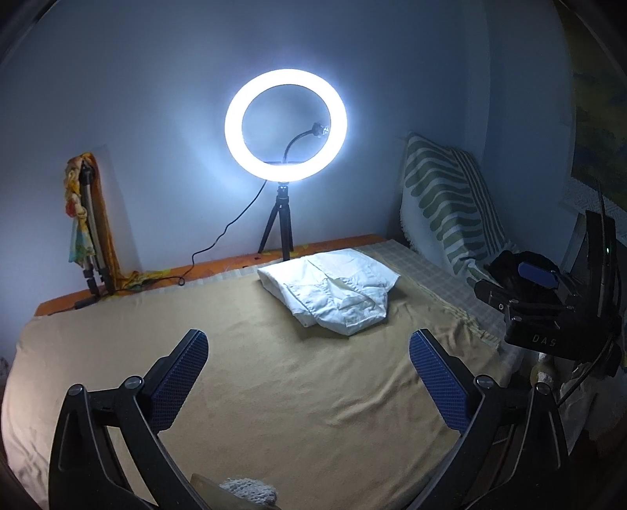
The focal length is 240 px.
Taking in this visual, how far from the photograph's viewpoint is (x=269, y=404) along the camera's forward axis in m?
0.272

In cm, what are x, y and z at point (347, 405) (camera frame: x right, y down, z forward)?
(5.0, 19.2, 27.4)

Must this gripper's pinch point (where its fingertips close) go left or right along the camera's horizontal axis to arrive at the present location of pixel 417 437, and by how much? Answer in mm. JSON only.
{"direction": "right", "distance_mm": 141}

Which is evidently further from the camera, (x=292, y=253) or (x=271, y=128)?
(x=292, y=253)

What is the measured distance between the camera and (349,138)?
0.634 metres

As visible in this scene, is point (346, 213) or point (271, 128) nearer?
point (271, 128)

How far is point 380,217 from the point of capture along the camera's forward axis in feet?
2.809

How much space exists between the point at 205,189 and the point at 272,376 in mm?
424

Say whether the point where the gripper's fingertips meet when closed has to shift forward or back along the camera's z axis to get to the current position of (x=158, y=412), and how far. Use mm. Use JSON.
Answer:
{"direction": "back", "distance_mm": 73}

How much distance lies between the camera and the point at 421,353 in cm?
9.5

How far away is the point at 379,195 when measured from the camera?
31.58 inches

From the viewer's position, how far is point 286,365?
1.088ft

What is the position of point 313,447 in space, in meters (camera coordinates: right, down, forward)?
(0.005, 0.219, 0.221)

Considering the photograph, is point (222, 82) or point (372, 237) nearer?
point (222, 82)

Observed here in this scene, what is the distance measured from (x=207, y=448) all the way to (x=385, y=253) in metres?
0.662

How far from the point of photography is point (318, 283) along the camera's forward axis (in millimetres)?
481

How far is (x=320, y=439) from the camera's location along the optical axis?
23.0cm

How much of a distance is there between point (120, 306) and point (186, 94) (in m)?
0.473

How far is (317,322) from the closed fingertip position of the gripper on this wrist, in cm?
29.1

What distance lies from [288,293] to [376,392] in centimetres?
22.8

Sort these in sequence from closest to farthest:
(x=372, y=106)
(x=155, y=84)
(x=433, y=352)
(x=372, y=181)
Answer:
(x=433, y=352) → (x=155, y=84) → (x=372, y=106) → (x=372, y=181)

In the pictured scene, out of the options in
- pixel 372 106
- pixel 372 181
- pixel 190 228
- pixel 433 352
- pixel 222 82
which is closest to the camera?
pixel 433 352

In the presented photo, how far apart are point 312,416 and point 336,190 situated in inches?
23.73

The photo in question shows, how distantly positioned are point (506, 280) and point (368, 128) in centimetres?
66.2

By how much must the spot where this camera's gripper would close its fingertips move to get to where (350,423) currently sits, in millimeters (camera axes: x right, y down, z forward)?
(53, 171, 121)

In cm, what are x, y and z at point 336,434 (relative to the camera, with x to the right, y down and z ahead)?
(3.3, 21.1, 23.7)

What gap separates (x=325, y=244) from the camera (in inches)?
29.79
